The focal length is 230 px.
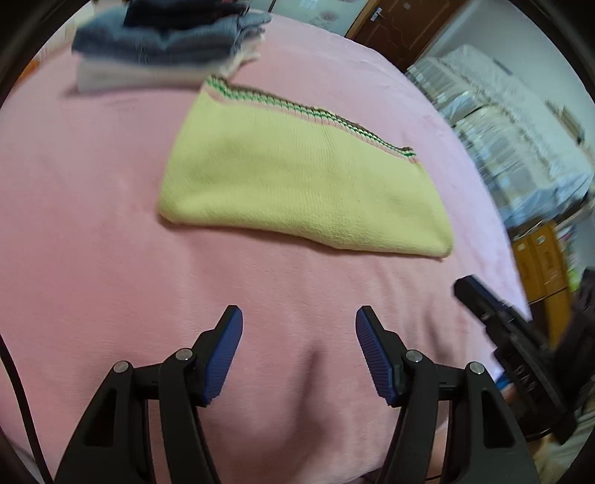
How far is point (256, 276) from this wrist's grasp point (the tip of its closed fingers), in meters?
0.05

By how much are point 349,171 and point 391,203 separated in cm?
6.3

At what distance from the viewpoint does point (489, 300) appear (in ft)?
0.43

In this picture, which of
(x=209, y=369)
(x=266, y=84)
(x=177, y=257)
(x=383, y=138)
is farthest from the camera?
(x=383, y=138)

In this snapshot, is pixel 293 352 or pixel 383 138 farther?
pixel 383 138

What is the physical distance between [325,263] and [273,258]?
45mm

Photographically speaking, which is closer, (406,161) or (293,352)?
(293,352)

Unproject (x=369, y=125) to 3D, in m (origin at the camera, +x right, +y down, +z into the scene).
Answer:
(0.126, -0.222, 0.339)

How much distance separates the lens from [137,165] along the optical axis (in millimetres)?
157

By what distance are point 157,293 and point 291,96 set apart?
32.2 centimetres

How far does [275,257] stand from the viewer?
0.571ft

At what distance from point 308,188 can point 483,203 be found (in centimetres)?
53.9

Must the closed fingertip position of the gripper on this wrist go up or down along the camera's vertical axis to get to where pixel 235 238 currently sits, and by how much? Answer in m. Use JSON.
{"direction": "up", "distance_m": 0.046}

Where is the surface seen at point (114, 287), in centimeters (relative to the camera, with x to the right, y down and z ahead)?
(-12.2, 2.3, 11.6)

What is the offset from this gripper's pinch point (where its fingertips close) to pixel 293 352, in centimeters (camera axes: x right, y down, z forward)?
(-0.2, 3.4, 2.0)

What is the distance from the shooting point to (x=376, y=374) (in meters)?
0.08

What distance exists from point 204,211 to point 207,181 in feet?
0.09

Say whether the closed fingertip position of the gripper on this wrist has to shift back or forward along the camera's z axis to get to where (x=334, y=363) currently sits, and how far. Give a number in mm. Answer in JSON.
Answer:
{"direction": "forward", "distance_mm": 27}

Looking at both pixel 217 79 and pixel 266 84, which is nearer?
pixel 217 79

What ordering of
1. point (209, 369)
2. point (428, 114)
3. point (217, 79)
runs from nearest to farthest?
point (209, 369) < point (217, 79) < point (428, 114)

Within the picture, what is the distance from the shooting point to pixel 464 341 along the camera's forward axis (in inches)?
8.68

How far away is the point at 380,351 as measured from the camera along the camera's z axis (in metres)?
0.08

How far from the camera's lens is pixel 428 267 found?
0.24 metres

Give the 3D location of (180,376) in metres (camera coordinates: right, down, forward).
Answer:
(-0.038, 0.040, 0.060)

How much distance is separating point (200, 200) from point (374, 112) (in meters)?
0.40

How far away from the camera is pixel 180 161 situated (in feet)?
0.50

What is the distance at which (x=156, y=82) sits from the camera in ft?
0.62
